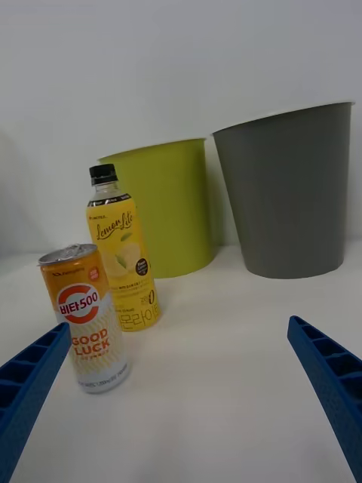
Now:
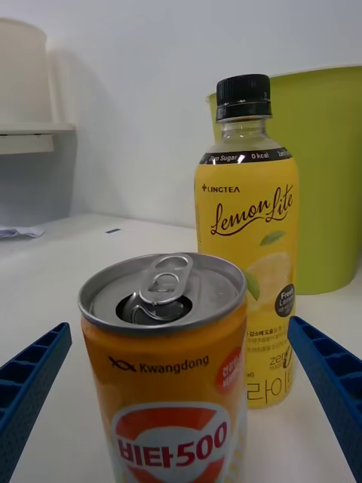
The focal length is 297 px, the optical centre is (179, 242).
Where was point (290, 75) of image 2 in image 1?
[138, 149]
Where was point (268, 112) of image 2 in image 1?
[116, 179]
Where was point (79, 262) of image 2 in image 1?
[18, 289]
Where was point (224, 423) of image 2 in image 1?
[95, 292]
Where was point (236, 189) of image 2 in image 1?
[104, 216]
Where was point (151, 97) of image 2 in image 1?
[60, 153]
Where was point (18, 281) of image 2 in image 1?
out of view
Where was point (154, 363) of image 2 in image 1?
[66, 271]
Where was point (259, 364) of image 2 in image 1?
[135, 302]
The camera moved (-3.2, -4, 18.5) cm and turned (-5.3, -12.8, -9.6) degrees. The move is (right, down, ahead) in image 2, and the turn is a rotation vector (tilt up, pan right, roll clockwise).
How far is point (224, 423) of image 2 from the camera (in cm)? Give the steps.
In image 1: (95, 292)
Lens distortion: small
Without the rotation = (95, 292) rotated by (5.3, 12.8, 9.6) degrees = (159, 254)
Shift in y = 254 − 423 = -169 px
Pixels from centre = 254 − 242 = 12 px
Depth = (focal length × move down − pixels from centre × move ahead) ÷ shift = (297 × (-4) − 12 × 18.5) ÷ (-169) = (-1188 − 222) ÷ (-169) = -1410 ÷ (-169) = 8.3 cm
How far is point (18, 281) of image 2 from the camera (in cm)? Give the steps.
In image 1: out of view, so can't triangulate
Estimated depth ≈ 44.7 cm
